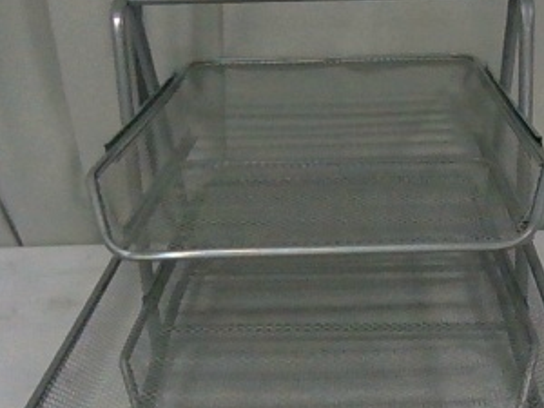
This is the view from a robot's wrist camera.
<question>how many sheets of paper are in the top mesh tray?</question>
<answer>Zero, the top tray looks empty.</answer>
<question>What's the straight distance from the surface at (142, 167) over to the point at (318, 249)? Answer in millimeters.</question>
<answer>198</answer>
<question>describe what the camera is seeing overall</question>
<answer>A silver wire-mesh desk organizer with stacked trays on a metal frame fills most of the view. The trays look empty, and the organizer sits on a pale surface in front of a plain light grey-white backdrop.</answer>
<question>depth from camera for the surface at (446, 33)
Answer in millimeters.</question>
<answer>667</answer>
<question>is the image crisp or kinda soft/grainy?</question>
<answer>It's somewhat soft and grainy, with dull, dim lighting.</answer>
